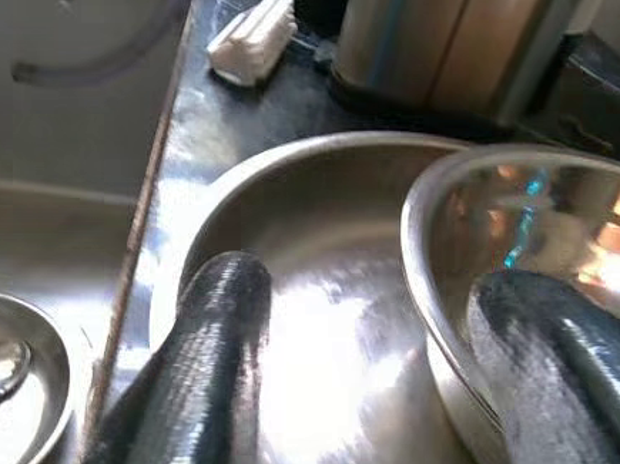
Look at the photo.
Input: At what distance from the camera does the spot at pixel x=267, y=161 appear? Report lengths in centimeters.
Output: Roughly 18.3 cm.
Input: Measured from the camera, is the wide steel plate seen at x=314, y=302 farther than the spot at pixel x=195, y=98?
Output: No.
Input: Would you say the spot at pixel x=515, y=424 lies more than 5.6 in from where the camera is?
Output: No.
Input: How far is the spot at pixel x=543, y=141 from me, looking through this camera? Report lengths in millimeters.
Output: Roughly 319 mm.
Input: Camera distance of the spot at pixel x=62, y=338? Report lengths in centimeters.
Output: Roughly 38.6 cm.
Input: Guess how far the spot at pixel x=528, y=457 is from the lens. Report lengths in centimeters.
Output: Roughly 7.4 cm.
